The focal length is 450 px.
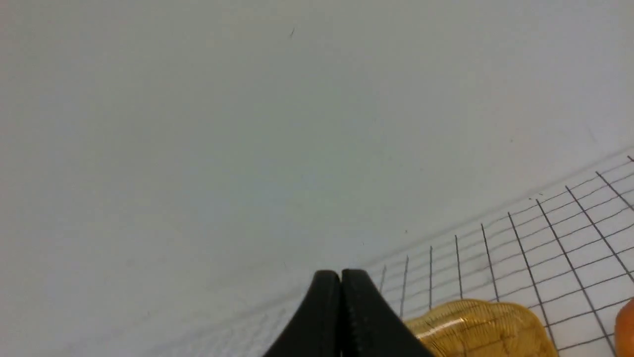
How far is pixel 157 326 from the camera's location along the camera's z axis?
0.988 m

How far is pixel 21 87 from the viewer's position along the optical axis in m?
0.723

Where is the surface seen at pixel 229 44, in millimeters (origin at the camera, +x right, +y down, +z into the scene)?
(-149, -218, 690)

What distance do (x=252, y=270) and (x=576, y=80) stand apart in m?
0.665

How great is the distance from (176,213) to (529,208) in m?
0.626

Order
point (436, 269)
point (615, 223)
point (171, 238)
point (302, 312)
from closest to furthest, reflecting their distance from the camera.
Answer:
point (302, 312) → point (615, 223) → point (436, 269) → point (171, 238)

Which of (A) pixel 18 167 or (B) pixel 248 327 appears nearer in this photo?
(A) pixel 18 167

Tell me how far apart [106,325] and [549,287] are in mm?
886

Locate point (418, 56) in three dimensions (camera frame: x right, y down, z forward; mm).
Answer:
(143, -204, 703)

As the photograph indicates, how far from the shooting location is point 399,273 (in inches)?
33.40

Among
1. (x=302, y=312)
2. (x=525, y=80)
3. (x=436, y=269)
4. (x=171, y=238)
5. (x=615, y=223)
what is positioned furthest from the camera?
(x=171, y=238)

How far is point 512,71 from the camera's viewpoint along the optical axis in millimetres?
700

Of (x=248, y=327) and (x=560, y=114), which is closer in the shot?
(x=560, y=114)

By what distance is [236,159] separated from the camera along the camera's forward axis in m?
0.788

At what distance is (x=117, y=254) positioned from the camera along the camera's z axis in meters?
0.883

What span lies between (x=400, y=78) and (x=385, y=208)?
241mm

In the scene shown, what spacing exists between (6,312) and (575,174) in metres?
1.161

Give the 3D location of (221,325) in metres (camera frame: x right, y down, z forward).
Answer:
(-0.222, 0.293, 0.953)

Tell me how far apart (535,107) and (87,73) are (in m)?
0.709

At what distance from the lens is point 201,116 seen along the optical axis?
745 mm

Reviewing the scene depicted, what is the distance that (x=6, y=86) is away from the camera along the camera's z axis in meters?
0.722

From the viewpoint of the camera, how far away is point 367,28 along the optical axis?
0.685 metres
